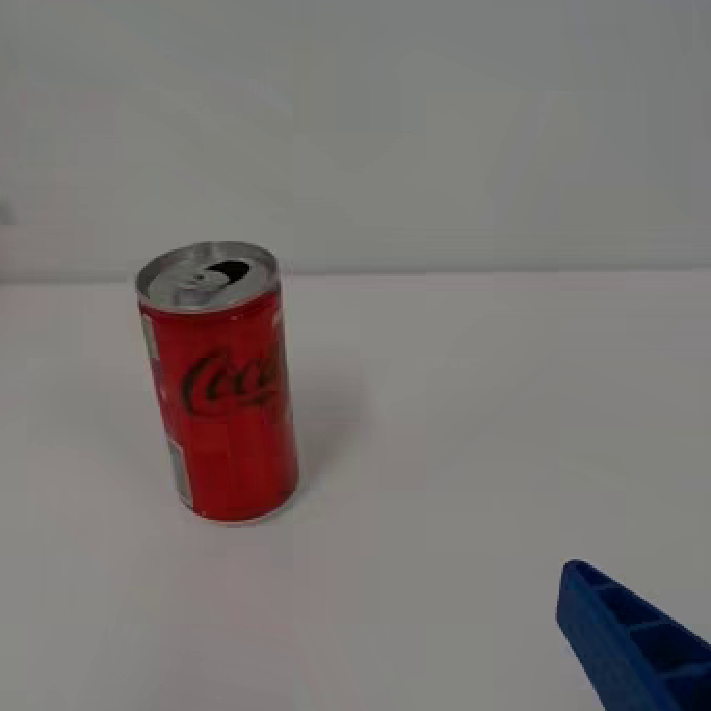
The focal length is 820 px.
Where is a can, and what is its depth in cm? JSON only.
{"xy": [223, 387], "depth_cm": 29.5}
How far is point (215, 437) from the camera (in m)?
0.308
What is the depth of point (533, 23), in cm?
42.7
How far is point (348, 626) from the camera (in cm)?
28.6
